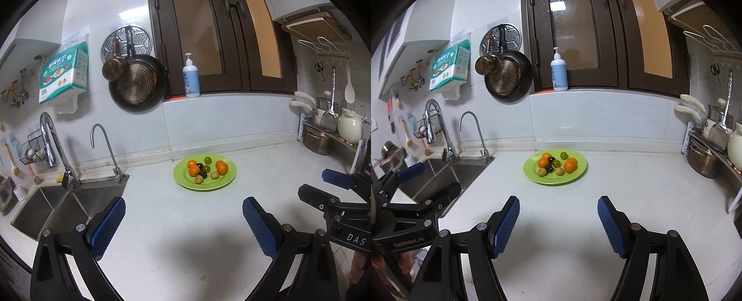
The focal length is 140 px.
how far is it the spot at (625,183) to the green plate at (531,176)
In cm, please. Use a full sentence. The vector from the spot at (625,183) to the green plate at (531,176) has a length of 29.3cm.
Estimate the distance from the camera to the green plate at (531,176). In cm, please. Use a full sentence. Seen from the camera, the green plate at (531,176) lies at a depth of 44.3cm.
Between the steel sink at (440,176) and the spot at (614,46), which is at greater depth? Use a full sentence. Between the spot at (614,46) and the steel sink at (440,176), the one that lies farther from the camera is the steel sink at (440,176).
